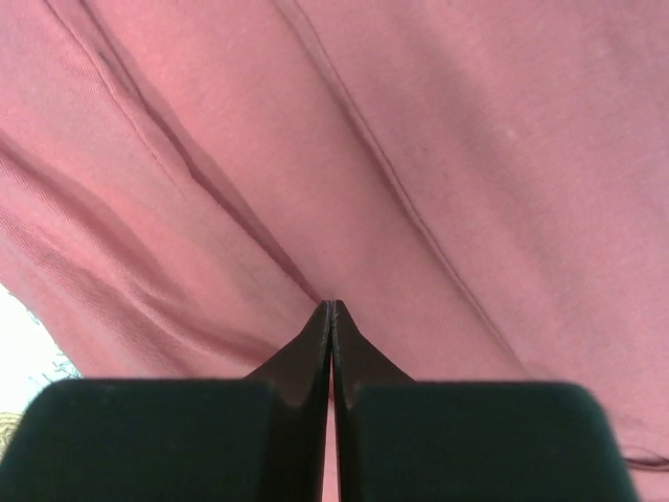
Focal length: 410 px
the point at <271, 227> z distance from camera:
0.15 metres
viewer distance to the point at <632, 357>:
0.15 metres
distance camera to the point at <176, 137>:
0.14 metres
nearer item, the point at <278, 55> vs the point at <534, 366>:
The point at <278, 55>
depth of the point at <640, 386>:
0.15 metres
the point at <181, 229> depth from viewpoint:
0.15 metres
